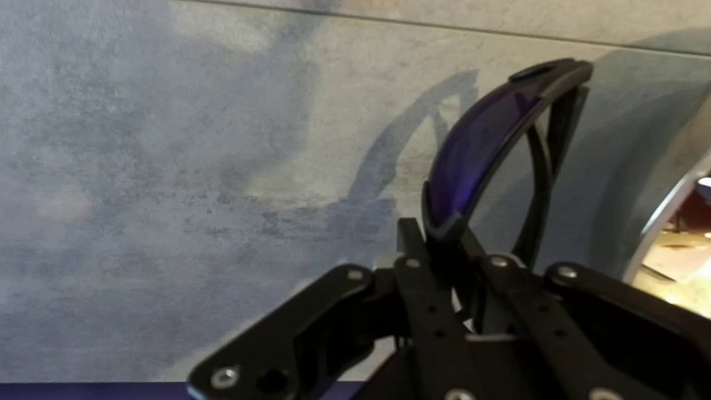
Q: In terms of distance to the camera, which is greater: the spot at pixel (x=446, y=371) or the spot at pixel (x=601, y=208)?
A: the spot at pixel (x=601, y=208)
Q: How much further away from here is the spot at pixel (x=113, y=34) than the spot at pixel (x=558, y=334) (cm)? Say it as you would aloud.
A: nine centimetres
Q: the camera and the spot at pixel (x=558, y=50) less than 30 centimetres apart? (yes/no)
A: yes
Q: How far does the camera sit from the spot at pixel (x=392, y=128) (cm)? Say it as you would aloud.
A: twenty-one centimetres
